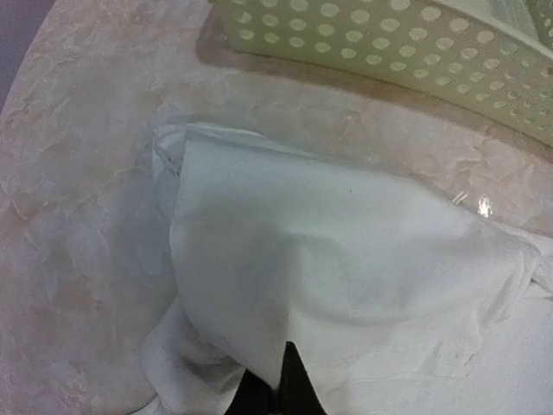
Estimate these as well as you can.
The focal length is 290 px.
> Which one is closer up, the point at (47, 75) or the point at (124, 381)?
The point at (124, 381).
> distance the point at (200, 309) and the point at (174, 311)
1.7 cm.
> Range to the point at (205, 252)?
14.7 cm.
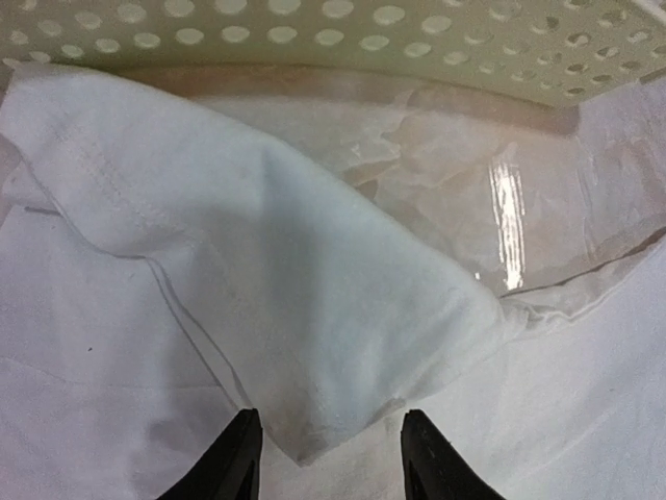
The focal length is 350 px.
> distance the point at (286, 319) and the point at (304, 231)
2.8 cm.
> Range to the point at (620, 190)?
14.5 cm.
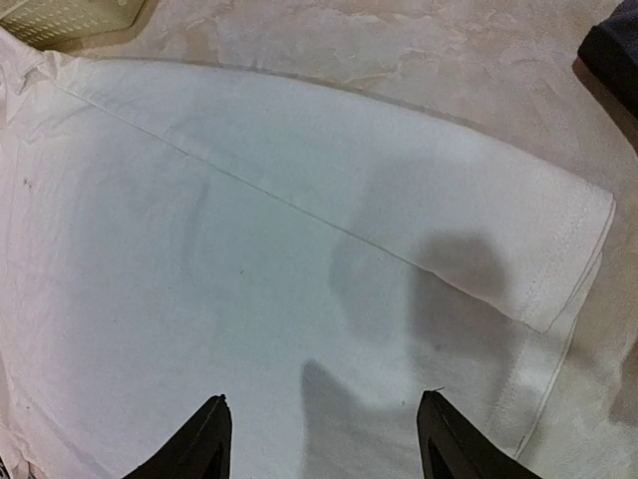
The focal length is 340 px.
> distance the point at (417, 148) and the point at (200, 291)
13.1 cm.
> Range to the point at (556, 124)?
12.6 cm.
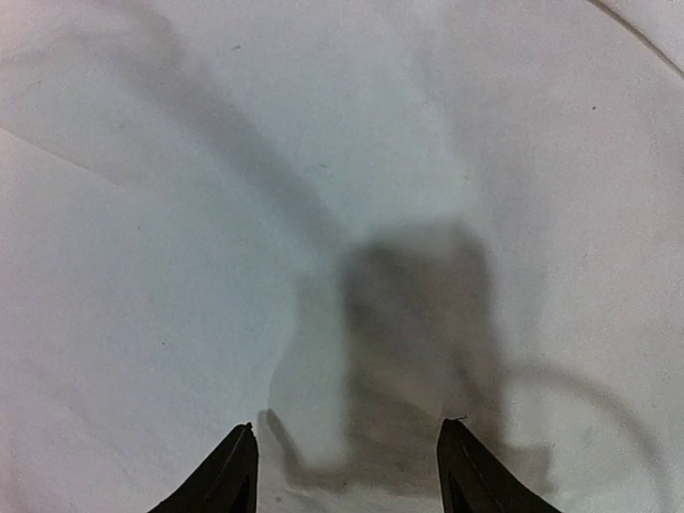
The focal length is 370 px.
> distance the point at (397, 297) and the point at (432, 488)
6.6 cm.
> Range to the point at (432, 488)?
10.0 cm.
